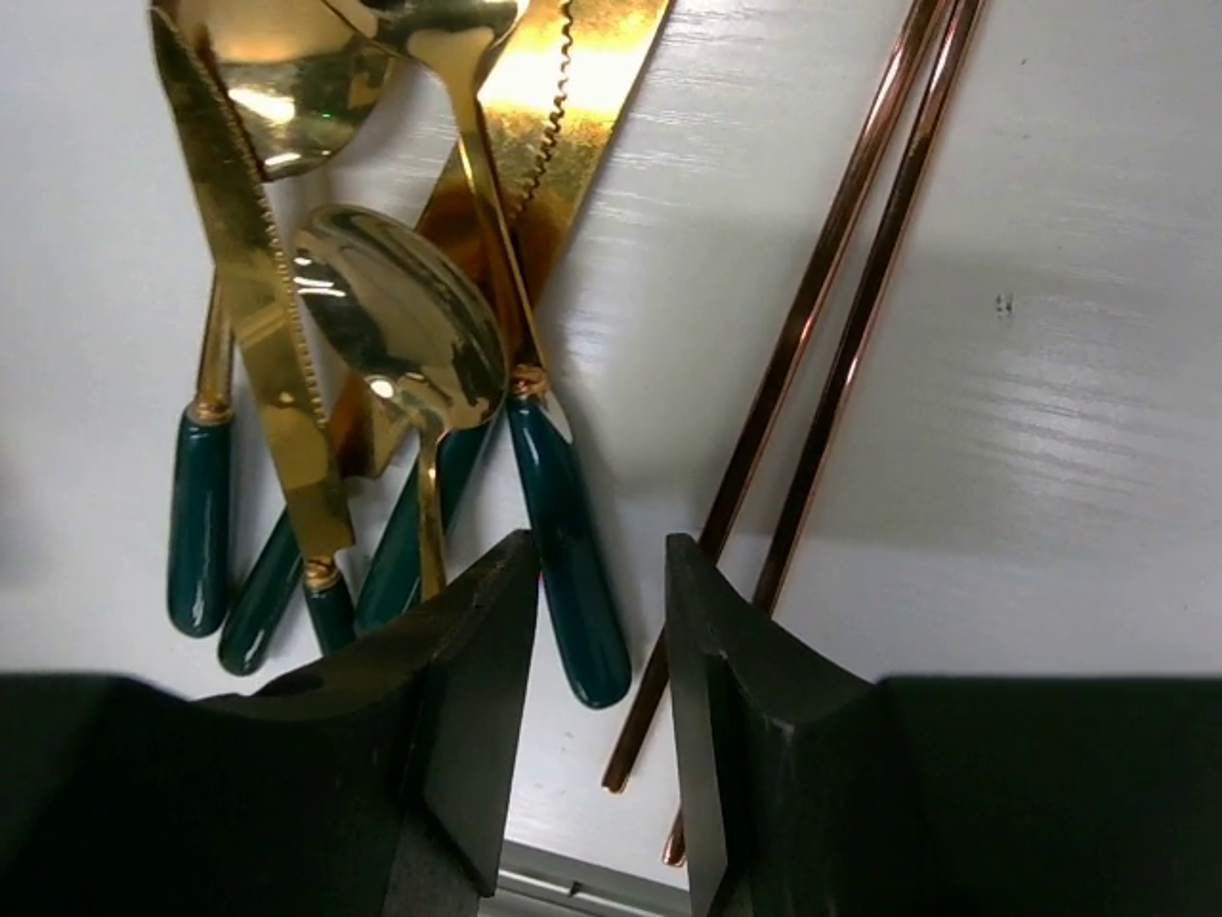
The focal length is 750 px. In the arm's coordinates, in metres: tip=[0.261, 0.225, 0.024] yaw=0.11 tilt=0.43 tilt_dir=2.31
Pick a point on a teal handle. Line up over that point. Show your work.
Teal handle: at (596, 660)
Where the gripper would land: (615, 516)
Error right in the picture ≈ -0.002 m
Error up in the picture ≈ -0.034 m
Picture right, in the arm's axes = (cos(yaw), sin(yaw)) = (cos(0.11), sin(0.11)) = (0.994, 0.110)
Picture up, in the arm's axes = (-sin(yaw), cos(yaw)) = (-0.110, 0.994)
Move = error right × picture right + error up × picture up = -0.002 × (0.994, 0.110) + (-0.034) × (-0.110, 0.994) = (0.002, -0.034) m
New position = tip + move = (0.261, 0.225) + (0.002, -0.034) = (0.263, 0.191) m
Distance to move = √(0.002² + (-0.034)²) = 0.034 m
Lined up to begin with (within 0.02 m)? 0.034 ≥ 0.02, so no
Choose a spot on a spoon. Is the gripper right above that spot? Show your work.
Spoon: at (392, 304)
Where the gripper would land: (615, 516)
Error right in the picture ≈ -0.023 m
Error up in the picture ≈ 0.055 m
Picture right, in the arm's axes = (cos(yaw), sin(yaw)) = (cos(0.11), sin(0.11)) = (0.994, 0.110)
Picture up, in the arm's axes = (-sin(yaw), cos(yaw)) = (-0.110, 0.994)
Move = error right × picture right + error up × picture up = -0.023 × (0.994, 0.110) + 0.055 × (-0.110, 0.994) = (-0.029, 0.052) m
New position = tip + move = (0.261, 0.225) + (-0.029, 0.052) = (0.232, 0.277) m
Distance to move = √((-0.029)² + 0.052²) = 0.060 m
Lined up (within 0.02 m)? 0.060 ≥ 0.02, so no
